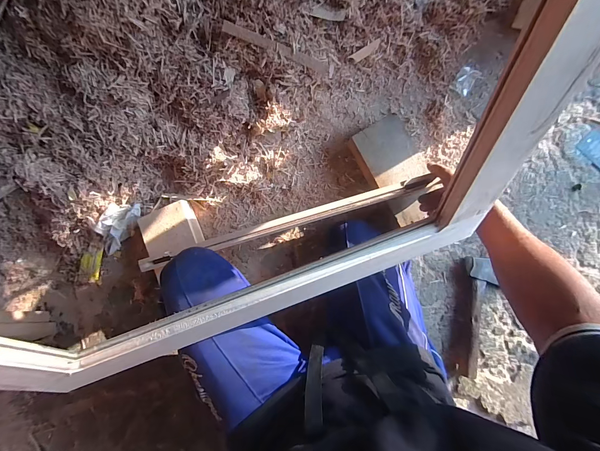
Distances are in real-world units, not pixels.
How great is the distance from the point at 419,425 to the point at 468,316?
46.7 cm

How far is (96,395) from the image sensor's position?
2.395ft

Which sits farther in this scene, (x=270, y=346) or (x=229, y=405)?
(x=270, y=346)

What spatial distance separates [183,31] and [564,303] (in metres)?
0.777

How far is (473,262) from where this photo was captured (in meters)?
0.693

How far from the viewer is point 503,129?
26.0 cm

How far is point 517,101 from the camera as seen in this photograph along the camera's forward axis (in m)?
0.236

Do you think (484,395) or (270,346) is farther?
(484,395)

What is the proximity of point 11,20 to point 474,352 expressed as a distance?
1197 millimetres

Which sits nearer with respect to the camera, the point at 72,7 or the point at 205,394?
the point at 205,394

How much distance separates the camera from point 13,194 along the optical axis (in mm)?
673

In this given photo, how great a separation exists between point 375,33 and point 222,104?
38.5 centimetres

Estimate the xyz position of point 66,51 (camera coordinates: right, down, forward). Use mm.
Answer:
(-480, -356, 569)

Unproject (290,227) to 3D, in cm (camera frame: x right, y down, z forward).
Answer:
(-2.2, 0.4, 61.0)

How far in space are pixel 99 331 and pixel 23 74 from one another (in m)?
0.623

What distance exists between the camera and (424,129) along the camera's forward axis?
727 millimetres

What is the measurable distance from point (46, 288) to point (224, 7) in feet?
2.705

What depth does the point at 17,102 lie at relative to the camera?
594 millimetres

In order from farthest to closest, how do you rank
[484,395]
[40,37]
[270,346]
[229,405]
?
[484,395]
[40,37]
[270,346]
[229,405]

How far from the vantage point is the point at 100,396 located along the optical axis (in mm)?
727

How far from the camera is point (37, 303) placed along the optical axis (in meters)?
0.754

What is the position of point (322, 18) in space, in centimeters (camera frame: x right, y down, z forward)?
(4.5, -43.1, 60.5)

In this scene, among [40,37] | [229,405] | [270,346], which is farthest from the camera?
[40,37]
